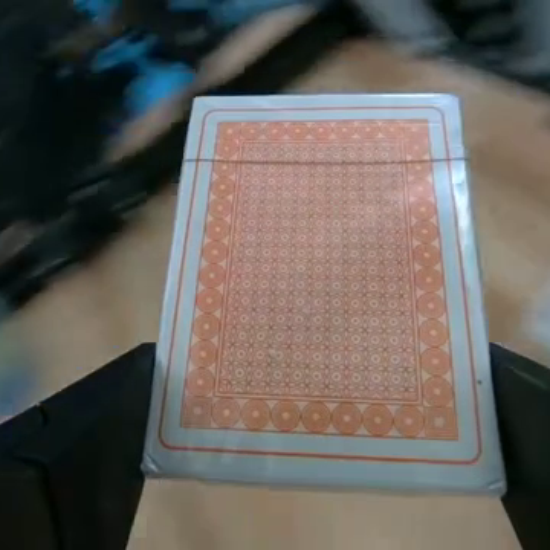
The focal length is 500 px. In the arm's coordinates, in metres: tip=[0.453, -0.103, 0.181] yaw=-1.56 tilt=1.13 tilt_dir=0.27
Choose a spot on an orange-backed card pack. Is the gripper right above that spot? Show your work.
Orange-backed card pack: pixel (318, 291)
Where the gripper would land: (317, 366)
Offset right in the image ≈ 0.008 m
Offset up in the image ≈ 0.006 m
Image right, in the arm's axes = (cos(yaw), sin(yaw)) = (cos(-1.56), sin(-1.56)) = (0.011, -1.000)
Image up, in the arm's axes = (-sin(yaw), cos(yaw)) = (1.000, 0.011)
Move = offset right × image right + offset up × image up = 0.008 × (0.011, -1.000) + 0.006 × (1.000, 0.011) = (0.006, -0.008) m
Goal = tip + move = (0.453, -0.103) + (0.006, -0.008) = (0.459, -0.111) m
Length of the move = √(0.006² + (-0.008)²) = 0.010 m
Lined up (within 0.02 m)? 0.010 < 0.02, so yes
